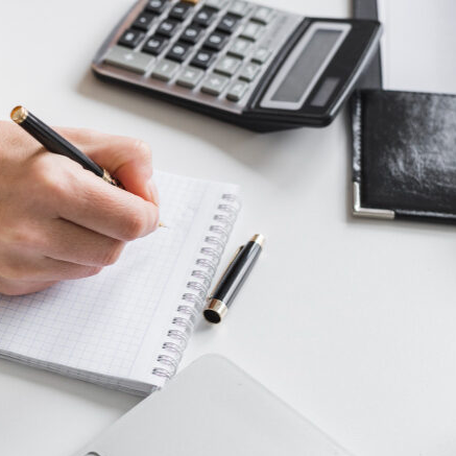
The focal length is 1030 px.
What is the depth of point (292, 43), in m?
0.827
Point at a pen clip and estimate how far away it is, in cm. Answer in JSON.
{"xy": [224, 271], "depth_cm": 69.2}
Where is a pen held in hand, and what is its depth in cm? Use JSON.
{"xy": [60, 144], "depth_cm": 64.9}
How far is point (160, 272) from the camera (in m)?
0.691
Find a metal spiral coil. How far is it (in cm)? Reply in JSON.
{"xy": [197, 286], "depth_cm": 67.6}
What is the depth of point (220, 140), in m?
0.790
